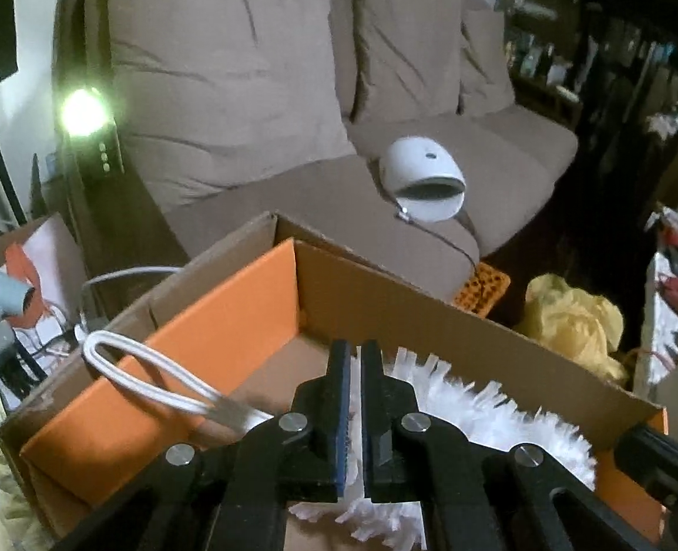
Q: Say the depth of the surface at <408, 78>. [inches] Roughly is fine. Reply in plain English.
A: In camera coordinates, the surface at <408, 78> has a depth of 38in.
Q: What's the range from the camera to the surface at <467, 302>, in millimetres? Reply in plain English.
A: Looking through the camera, the surface at <467, 302> is about 940mm away.
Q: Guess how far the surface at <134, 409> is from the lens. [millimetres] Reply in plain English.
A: From where the picture was taken, the surface at <134, 409> is about 175mm away.
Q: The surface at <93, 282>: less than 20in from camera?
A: Yes
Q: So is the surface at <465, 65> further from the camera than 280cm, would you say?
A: No
